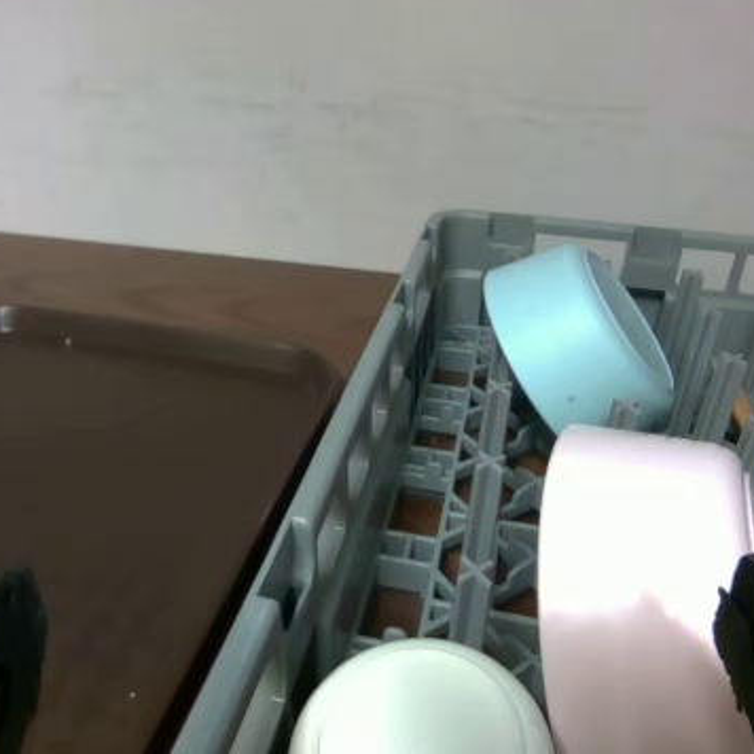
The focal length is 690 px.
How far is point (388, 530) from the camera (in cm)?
32.7
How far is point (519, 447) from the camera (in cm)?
38.4
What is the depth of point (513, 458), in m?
0.384
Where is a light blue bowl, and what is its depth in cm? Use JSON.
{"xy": [572, 329], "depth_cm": 31.7}
